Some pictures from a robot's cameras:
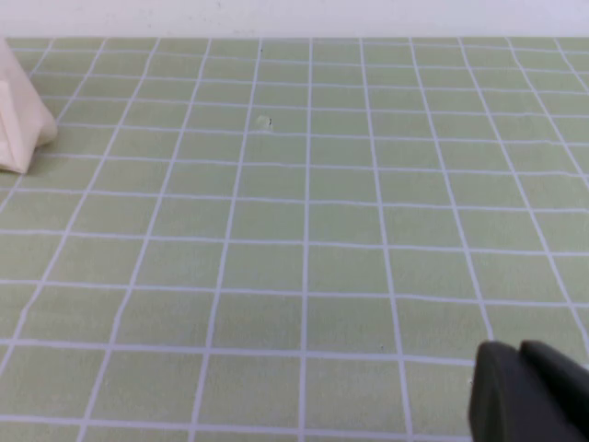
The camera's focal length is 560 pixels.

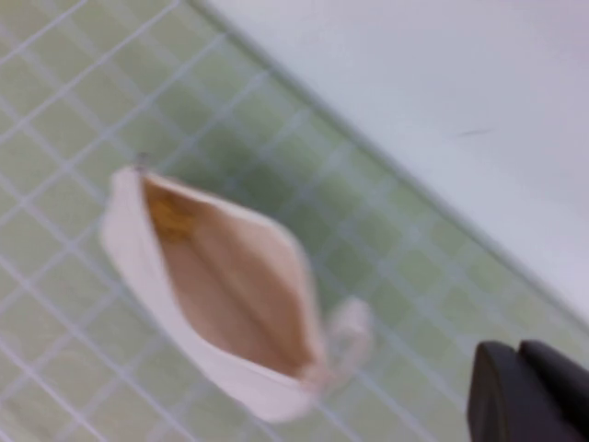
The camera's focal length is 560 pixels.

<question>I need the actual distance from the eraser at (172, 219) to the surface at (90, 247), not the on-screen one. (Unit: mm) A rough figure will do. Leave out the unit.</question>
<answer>65</answer>
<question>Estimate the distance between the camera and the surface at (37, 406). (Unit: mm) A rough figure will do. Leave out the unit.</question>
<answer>392</answer>
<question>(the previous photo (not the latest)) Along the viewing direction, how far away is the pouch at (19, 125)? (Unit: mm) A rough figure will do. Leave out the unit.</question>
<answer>372</answer>
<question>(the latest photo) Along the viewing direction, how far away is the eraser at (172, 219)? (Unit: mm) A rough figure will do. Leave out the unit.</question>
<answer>429</answer>
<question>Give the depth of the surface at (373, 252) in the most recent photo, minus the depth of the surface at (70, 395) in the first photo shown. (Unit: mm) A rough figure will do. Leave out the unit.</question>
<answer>223</answer>
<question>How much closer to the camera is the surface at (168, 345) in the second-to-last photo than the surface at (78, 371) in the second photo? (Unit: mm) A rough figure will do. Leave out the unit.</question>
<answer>121</answer>
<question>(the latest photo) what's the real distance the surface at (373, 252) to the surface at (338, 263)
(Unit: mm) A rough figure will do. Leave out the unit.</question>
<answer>35</answer>
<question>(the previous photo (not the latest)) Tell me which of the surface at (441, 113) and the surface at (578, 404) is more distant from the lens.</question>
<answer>surface at (441, 113)</answer>
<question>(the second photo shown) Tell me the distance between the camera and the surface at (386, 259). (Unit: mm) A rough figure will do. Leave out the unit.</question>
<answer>486</answer>
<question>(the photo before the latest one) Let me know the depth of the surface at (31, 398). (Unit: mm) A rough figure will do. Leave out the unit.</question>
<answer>259</answer>
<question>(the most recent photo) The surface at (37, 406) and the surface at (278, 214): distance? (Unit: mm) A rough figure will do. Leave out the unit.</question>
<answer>228</answer>
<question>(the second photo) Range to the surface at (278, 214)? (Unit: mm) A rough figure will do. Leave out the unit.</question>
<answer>471</answer>
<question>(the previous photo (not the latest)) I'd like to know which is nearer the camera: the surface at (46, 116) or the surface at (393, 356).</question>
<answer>surface at (393, 356)</answer>
